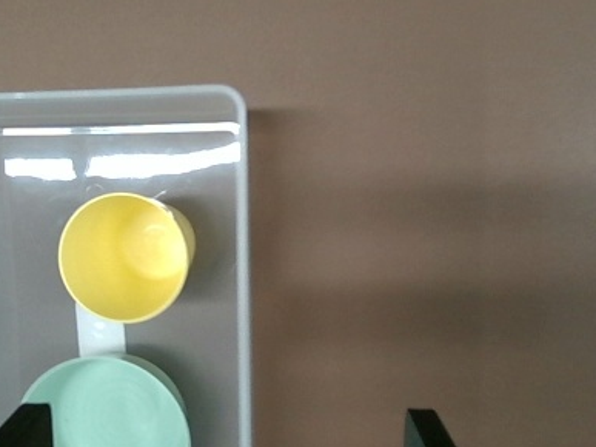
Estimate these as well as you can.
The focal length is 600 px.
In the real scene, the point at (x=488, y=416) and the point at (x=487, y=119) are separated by 0.21 metres, point to point.
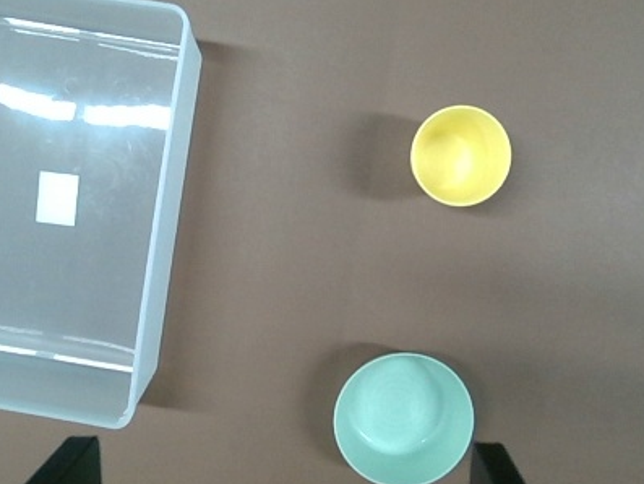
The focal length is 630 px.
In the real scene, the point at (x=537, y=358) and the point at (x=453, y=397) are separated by 0.09 metres, point to point.
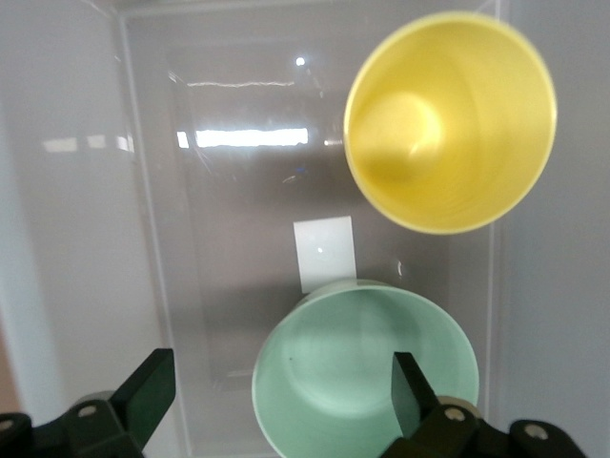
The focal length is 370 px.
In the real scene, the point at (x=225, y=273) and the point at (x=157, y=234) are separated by 0.05 metres, point to point.
